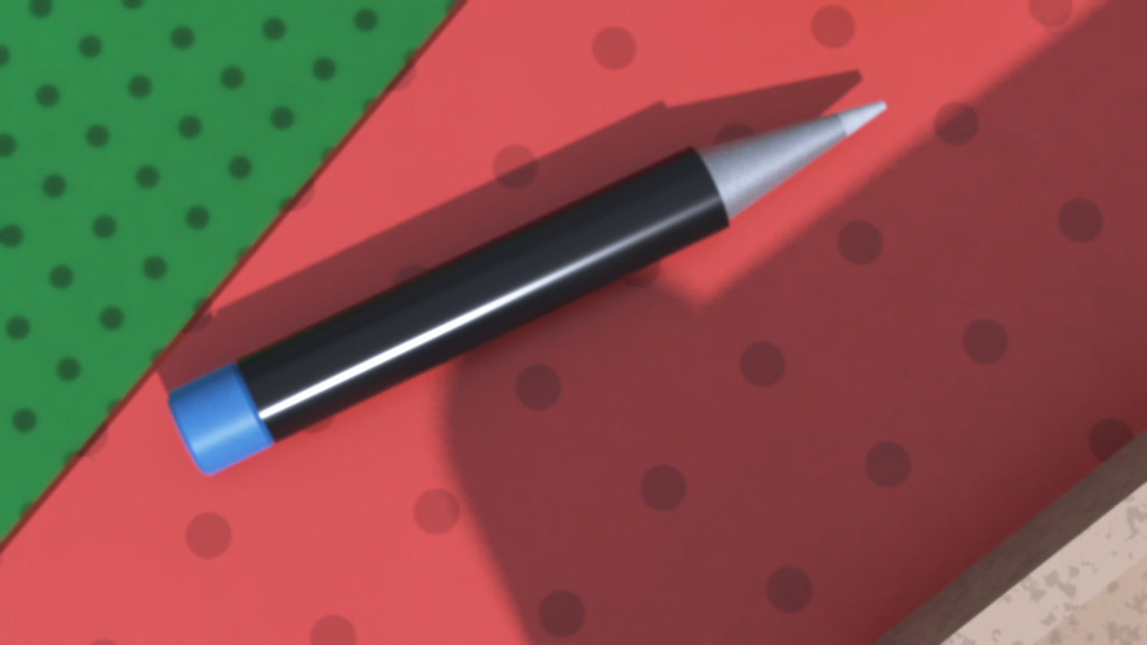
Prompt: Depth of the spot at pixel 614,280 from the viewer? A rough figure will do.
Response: That's 43 centimetres.

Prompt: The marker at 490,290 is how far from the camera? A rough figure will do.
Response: The camera is 42 centimetres from the marker at 490,290.

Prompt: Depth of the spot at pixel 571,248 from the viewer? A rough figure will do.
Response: About 42 centimetres from the camera.

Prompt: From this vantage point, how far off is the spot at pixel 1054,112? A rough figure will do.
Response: I'd estimate 45 centimetres.

